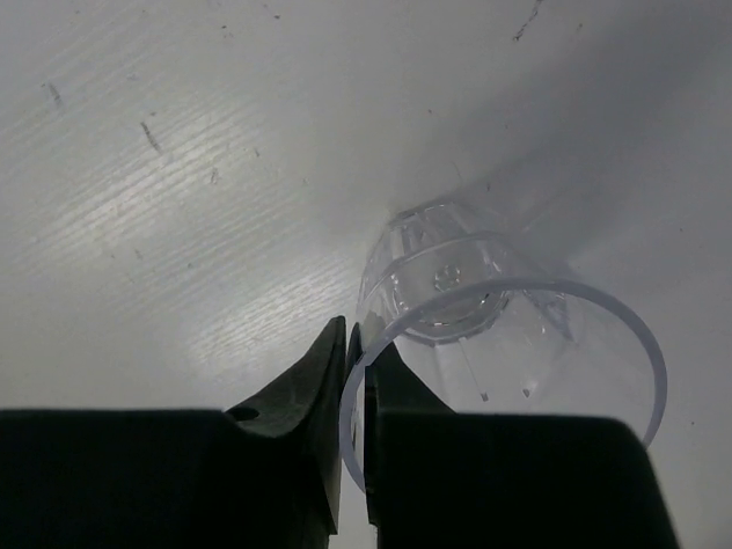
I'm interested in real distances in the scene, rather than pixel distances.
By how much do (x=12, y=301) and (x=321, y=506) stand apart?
8.14 inches

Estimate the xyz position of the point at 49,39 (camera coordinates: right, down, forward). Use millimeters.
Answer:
(-116, -86, 167)

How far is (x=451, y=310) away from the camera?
0.199 meters

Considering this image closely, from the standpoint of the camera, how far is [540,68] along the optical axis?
6.57 inches

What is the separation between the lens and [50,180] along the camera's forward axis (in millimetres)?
187

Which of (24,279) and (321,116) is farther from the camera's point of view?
(24,279)

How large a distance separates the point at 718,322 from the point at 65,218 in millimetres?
294

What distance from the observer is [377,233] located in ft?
0.631

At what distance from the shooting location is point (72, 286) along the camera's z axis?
205 millimetres

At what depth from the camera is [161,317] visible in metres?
0.210

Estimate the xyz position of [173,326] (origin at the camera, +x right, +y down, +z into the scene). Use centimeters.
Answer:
(-8.9, 2.4, 21.1)

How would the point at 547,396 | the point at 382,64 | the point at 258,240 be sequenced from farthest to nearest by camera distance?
the point at 547,396, the point at 258,240, the point at 382,64

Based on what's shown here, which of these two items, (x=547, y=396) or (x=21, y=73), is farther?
(x=547, y=396)

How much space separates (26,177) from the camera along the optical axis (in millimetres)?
186

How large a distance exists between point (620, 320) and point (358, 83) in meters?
0.152

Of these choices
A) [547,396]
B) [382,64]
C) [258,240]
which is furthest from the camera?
[547,396]

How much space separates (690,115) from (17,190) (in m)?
0.272

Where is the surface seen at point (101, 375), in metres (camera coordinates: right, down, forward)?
(-0.129, 0.050, 0.223)

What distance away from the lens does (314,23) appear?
163 mm

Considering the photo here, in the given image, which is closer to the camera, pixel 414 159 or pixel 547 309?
pixel 414 159

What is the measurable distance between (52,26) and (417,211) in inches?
5.96

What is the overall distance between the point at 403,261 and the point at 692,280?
13.0 cm

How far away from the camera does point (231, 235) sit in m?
0.194
